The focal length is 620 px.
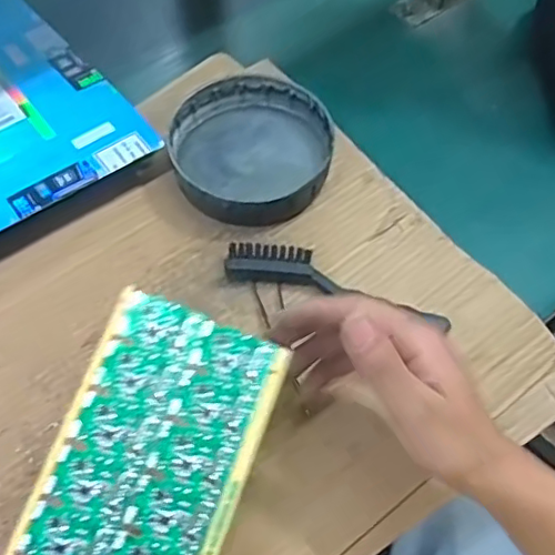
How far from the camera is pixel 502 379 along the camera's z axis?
45.0 centimetres

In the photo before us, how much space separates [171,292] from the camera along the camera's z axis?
0.48 m

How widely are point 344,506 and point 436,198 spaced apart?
0.29 meters

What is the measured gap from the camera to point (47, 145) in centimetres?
51.4

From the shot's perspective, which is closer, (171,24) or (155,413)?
(155,413)

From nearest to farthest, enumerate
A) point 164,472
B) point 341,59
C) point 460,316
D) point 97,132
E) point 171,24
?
1. point 164,472
2. point 460,316
3. point 97,132
4. point 341,59
5. point 171,24

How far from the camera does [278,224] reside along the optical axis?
0.51 metres

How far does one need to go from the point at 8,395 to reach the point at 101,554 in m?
0.19

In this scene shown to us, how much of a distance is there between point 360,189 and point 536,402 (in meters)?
0.22

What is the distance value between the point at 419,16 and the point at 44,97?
1.235ft

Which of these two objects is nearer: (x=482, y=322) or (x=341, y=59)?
(x=482, y=322)

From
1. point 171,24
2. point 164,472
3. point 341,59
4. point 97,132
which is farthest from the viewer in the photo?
point 171,24

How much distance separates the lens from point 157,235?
509 millimetres

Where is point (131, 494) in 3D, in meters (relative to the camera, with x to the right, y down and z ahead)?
(-0.074, 0.111, 0.299)

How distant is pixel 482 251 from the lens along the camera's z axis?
552 mm

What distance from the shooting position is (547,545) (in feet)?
1.12

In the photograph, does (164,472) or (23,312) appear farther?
(23,312)

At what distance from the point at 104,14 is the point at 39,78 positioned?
0.628 feet

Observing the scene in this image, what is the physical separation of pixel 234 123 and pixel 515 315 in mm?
283

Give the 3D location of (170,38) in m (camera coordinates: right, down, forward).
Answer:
(-0.119, -0.253, 0.721)

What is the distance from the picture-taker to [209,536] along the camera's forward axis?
30.2 cm

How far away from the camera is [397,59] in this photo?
2.056ft

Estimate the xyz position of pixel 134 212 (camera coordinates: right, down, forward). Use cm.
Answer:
(-11.8, -4.9, 51.8)
